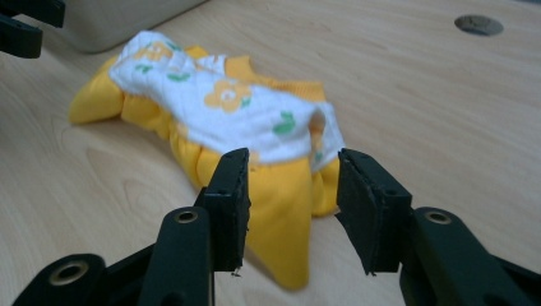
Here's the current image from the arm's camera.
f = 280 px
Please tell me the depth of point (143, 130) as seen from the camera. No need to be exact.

The depth is 24cm.

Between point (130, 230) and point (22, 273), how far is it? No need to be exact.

Roughly 7cm.

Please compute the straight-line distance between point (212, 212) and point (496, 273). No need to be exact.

6cm

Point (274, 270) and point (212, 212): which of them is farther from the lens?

My answer is point (274, 270).

